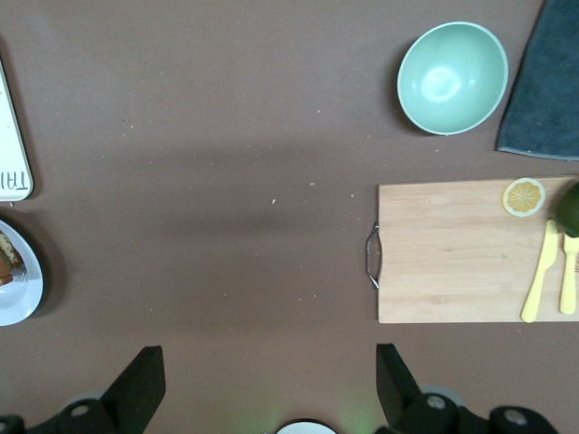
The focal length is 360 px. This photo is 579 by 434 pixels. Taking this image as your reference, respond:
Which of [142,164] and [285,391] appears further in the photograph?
[285,391]

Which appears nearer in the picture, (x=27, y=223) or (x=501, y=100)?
(x=501, y=100)

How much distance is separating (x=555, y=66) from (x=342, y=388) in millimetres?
607

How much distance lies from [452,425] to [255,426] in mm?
720

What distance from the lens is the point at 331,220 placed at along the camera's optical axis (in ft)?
1.86

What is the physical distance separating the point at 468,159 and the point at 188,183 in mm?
425

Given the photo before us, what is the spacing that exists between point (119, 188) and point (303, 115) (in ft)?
1.05

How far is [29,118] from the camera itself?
56.7 cm

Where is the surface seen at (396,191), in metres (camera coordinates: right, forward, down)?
(0.159, 0.534, -0.038)

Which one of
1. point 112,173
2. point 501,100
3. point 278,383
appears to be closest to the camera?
point 501,100

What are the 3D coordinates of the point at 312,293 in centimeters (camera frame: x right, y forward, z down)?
(3.9, 60.9, 13.0)

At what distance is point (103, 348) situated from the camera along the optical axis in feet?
2.26

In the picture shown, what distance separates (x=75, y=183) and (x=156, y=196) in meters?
0.14

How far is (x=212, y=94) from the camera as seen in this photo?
53.0 cm

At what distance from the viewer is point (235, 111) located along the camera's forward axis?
0.53m

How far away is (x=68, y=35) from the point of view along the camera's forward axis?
0.53 meters

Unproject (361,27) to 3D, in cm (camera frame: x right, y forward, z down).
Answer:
(9.7, 48.4, -25.6)

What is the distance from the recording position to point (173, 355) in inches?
26.61

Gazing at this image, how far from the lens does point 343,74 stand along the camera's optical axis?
50.4 cm

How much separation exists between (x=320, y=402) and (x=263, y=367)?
12.9cm

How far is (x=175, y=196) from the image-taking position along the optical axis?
1.908ft

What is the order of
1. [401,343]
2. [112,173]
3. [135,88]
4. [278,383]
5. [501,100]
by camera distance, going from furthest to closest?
[278,383] → [401,343] → [112,173] → [135,88] → [501,100]
